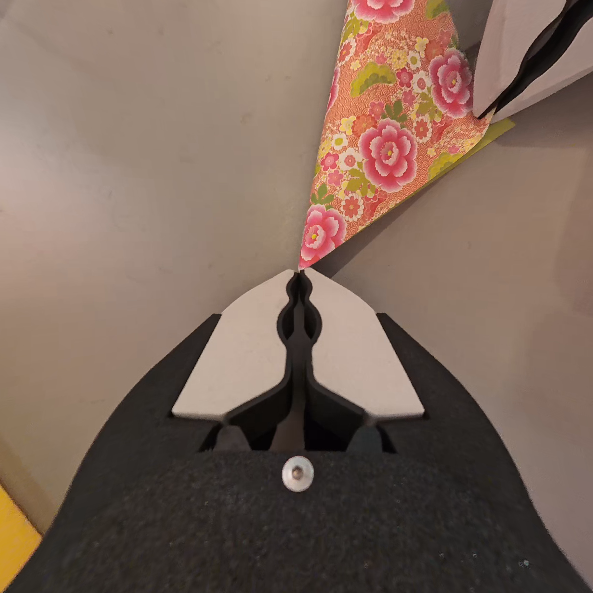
Give the depth of the lime-green underside seen at (496, 133) relative to the camera. Answer in a sentence.
It's about 13.6 cm away.
Estimate the distance from the camera to the spot at (549, 548). Answer in a sentence.
I'd say 4.3 cm.
Estimate depth: the spot at (292, 28). Tell me briefly.
16.2 cm from the camera.
If I drew a straight line from the spot at (292, 28) to the flat grey table seen at (142, 148), how long would it be? Answer in a sentence.
I get 12.2 cm.
Are the camera and the flat grey table seen at (142, 148) separated by more than 10 cm? (Y/N)
Y
Work out how far the spot at (144, 178) is from the camera's viewpoint. Answer in a sentence.
I'd estimate 16.7 cm.
